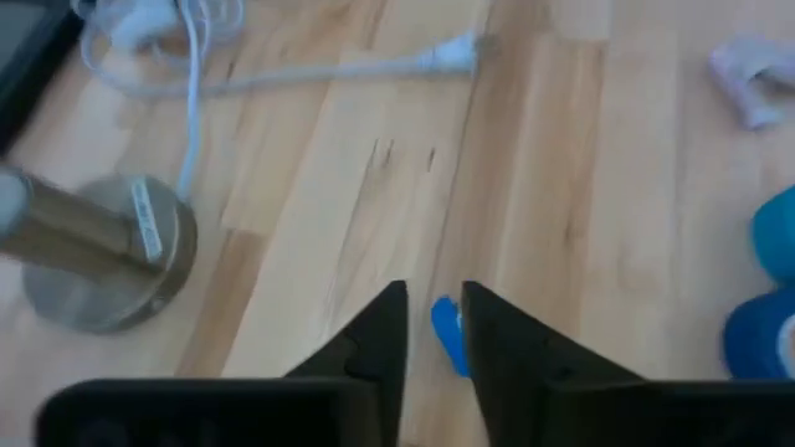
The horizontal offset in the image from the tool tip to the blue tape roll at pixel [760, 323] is 144 millimetres right.
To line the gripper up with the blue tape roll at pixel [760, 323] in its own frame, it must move 41 millimetres down.
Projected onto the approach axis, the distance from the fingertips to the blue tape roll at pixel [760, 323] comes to 50 millimetres.
